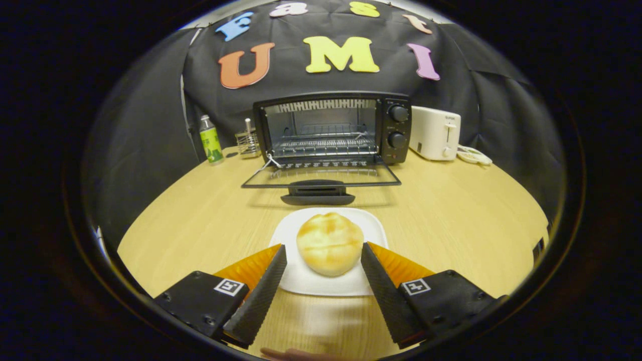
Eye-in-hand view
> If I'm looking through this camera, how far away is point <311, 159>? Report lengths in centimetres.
34.9cm
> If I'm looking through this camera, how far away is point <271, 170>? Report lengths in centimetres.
38.6cm
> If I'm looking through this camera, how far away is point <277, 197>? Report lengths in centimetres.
28.6cm
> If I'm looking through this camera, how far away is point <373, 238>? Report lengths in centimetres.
18.2cm
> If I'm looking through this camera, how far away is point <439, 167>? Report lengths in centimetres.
33.9cm
